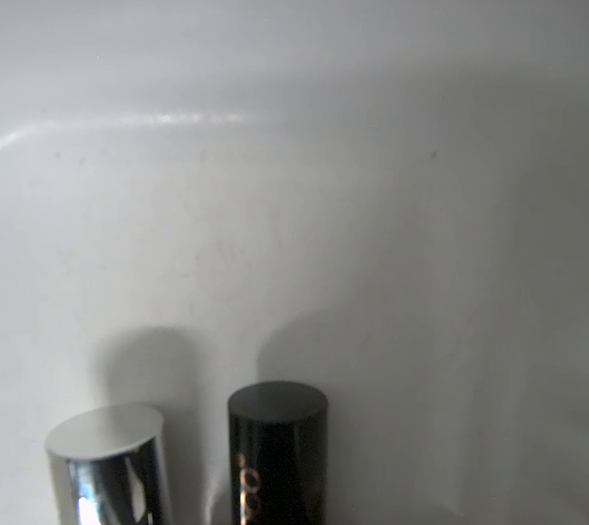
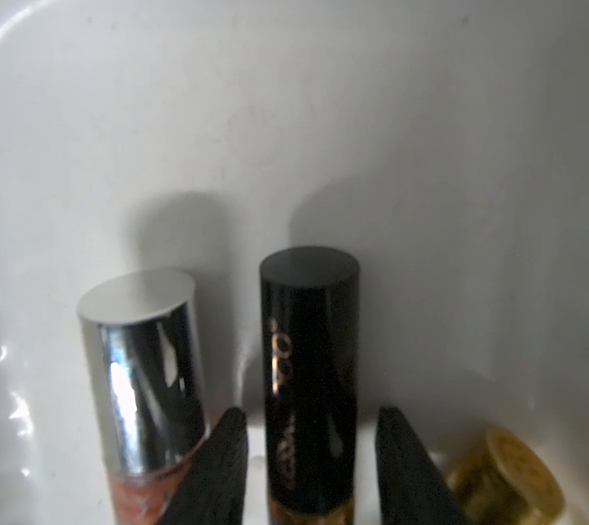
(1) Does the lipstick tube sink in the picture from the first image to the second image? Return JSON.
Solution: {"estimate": "no"}
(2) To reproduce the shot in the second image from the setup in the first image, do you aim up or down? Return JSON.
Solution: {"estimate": "down"}
